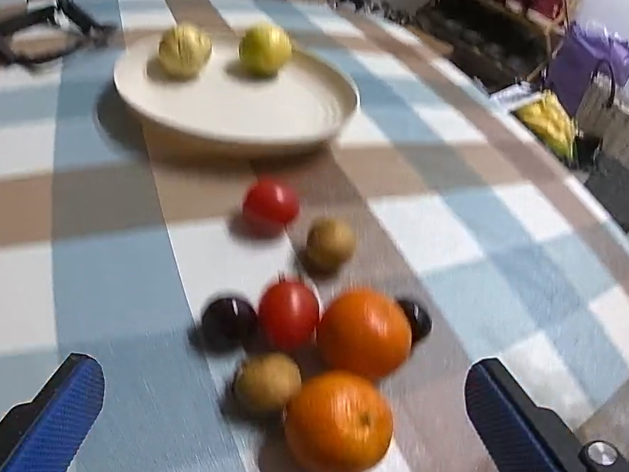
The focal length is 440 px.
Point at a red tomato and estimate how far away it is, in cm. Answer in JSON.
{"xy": [289, 307], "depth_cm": 19.4}
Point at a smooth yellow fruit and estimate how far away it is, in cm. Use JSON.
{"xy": [265, 47], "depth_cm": 36.9}
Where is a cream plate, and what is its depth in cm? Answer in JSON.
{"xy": [297, 108], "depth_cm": 36.5}
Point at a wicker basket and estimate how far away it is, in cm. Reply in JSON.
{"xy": [627, 178], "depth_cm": 91.0}
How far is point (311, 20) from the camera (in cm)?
57.4
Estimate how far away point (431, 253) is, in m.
0.274
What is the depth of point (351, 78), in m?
0.449
